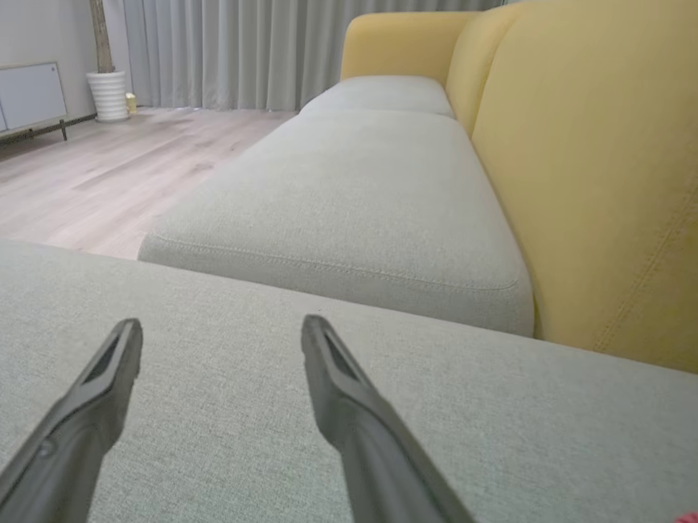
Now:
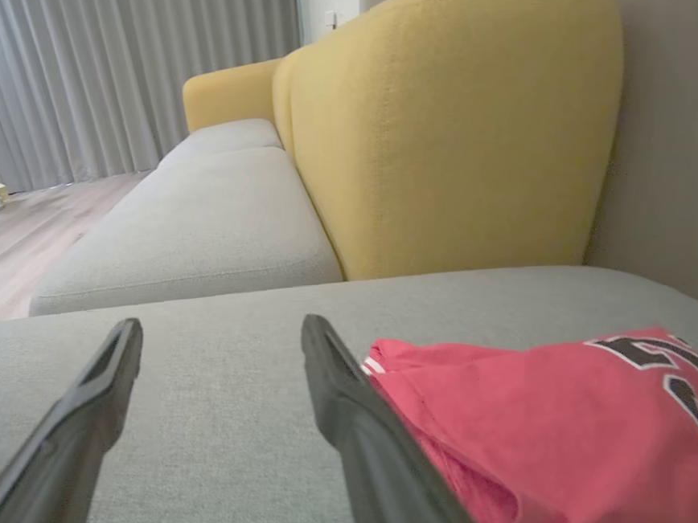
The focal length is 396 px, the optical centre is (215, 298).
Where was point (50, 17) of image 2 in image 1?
out of view
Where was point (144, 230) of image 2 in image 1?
[289, 188]
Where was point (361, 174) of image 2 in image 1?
[648, 201]
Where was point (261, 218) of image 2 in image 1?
[443, 212]
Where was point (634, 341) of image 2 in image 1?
out of view
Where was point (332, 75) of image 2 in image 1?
[625, 43]
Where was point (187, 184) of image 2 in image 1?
[343, 141]
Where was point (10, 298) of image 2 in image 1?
[116, 215]
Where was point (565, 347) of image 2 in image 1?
out of view
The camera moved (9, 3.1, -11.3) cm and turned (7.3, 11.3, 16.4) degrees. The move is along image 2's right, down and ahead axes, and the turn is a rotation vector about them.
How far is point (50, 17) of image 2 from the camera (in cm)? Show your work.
Same point in image 1: out of view, so can't triangulate
Depth by eye ≈ 329.2 cm
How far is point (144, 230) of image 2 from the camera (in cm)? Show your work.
Same point in image 1: (289, 188)
Lens distortion: small
With the camera's turn undone = (289, 188) rotated by (-7.3, -11.3, -16.4) degrees = (184, 236)
Disparity in x = 184 - 144 = 40 px
Pixels from centre = 184 - 215 = -31 px
Depth = (focal length · move right - pixels from centre · move ahead) / disparity = (396 · 9 - (-31) · (-11.3)) / 40 = (3564 - 350.3) / 40 = 3213.7 / 40 = 80.3 cm
